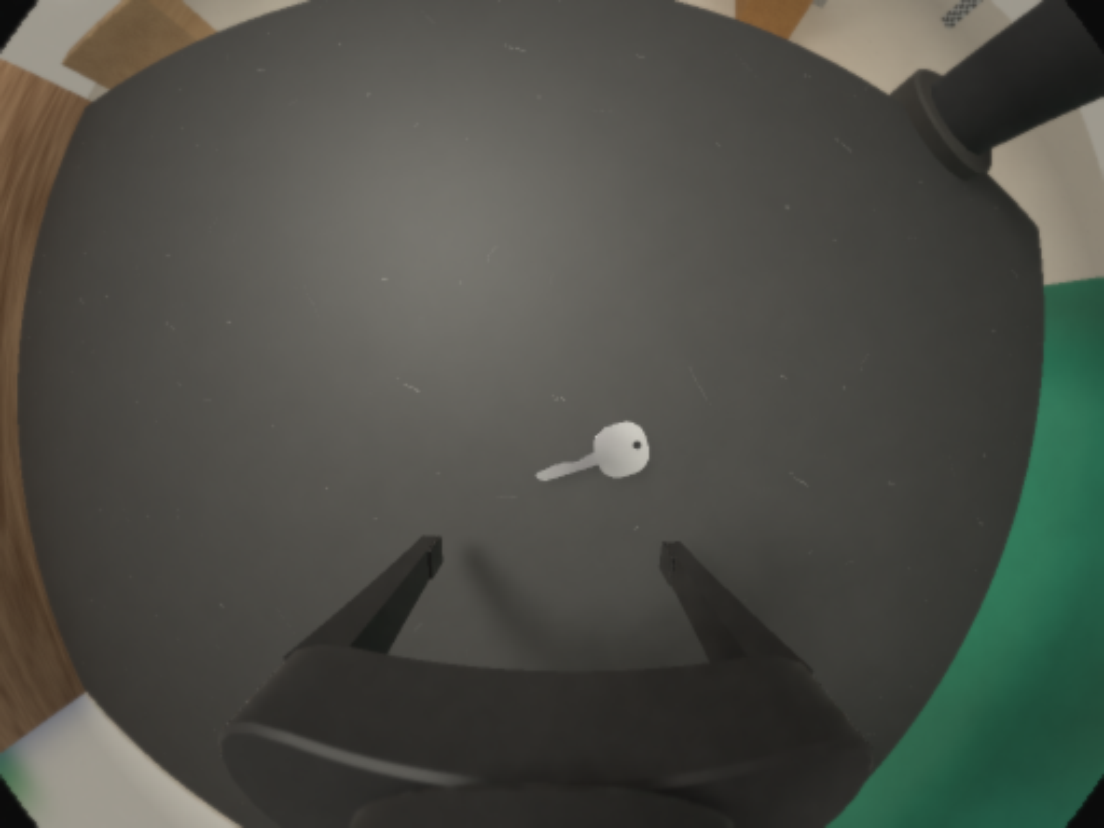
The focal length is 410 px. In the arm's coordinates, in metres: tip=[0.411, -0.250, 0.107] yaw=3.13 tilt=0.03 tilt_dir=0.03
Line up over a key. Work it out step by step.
Key: at (609, 453)
Spot straight below the gripper: (553, 532)
Error right in the picture ~ 0.024 m
Error up in the picture ~ 0.038 m
Picture right, in the arm's axes = (cos(yaw), sin(yaw)) = (cos(3.13), sin(3.13)) = (-1.000, 0.012)
Picture up, in the arm's axes = (-sin(yaw), cos(yaw)) = (-0.012, -1.000)
Move = error right * picture right + error up * picture up = 0.024 * (-1.000, 0.012) + 0.038 * (-0.012, -1.000) = (-0.024, -0.038) m
Target = tip + move = (0.411, -0.250) + (-0.024, -0.038) = (0.387, -0.288) m
Length of the move = sqrt((-0.024)**2 + (-0.038)**2) = 0.045 m
Lined up before moving (within 0.02 m)? 0.045 >= 0.02, so no
